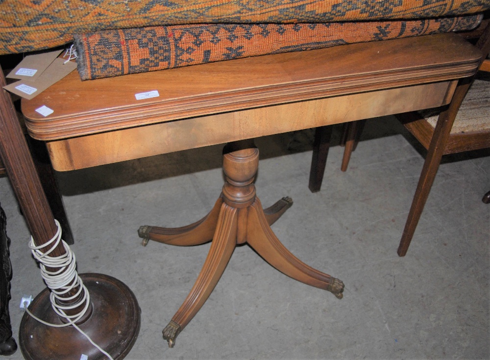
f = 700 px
[request] Looking at the picture, what's the actual width of the chair leg at column 432, row 164?
[reply] 0.04 meters
[request] length the wooden tabletop please
[reply] 0.82 meters
[request] The wooden tabletop and the chair leg at column 432, row 164: which of them is farther from the lens?
[reply] the chair leg
